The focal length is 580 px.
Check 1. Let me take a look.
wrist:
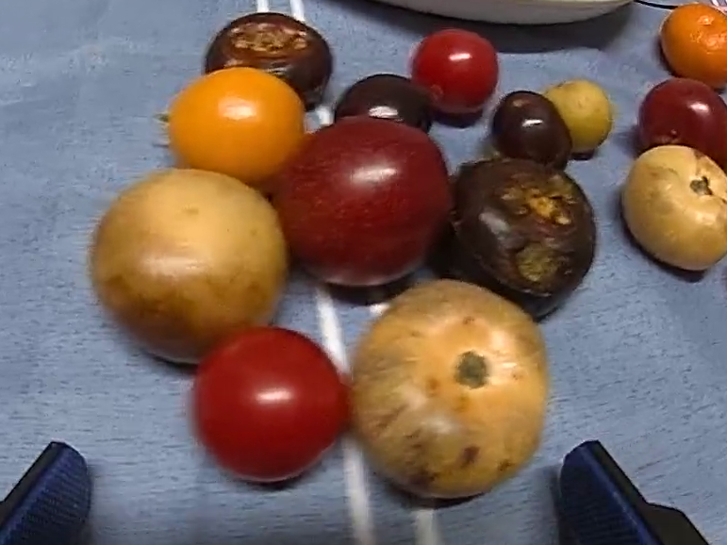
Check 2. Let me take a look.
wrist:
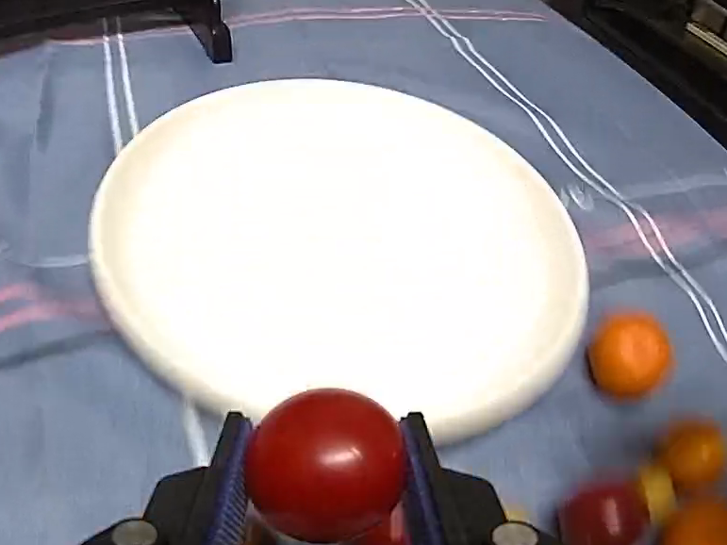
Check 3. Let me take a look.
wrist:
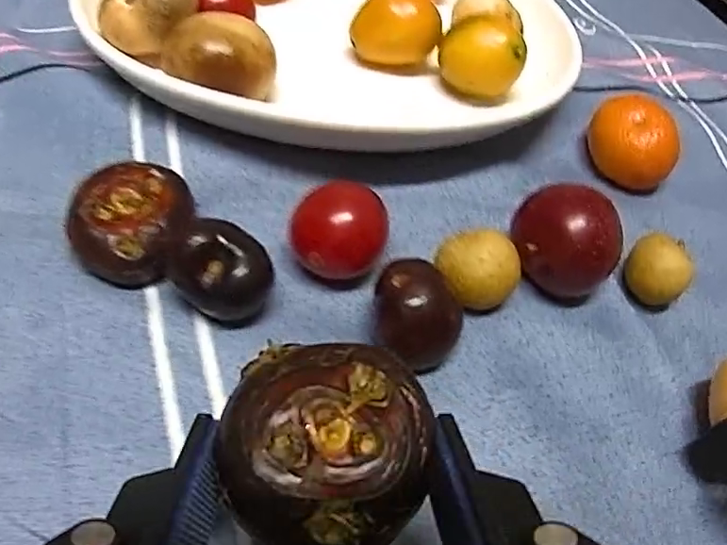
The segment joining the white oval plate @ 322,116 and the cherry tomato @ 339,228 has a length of 4.0 centimetres.
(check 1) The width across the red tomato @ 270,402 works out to 2.9 centimetres.
